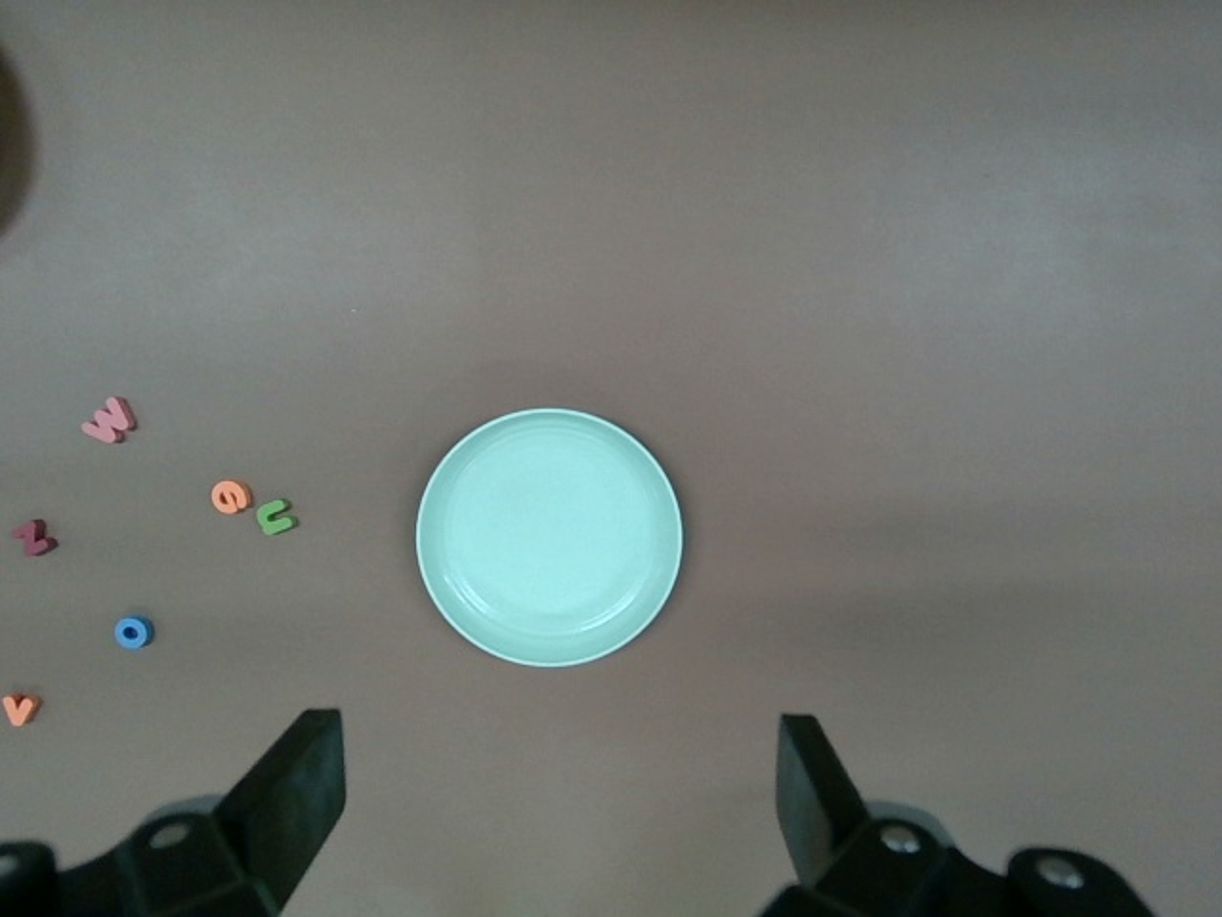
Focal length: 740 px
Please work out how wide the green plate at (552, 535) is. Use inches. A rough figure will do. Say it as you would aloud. Eight inches
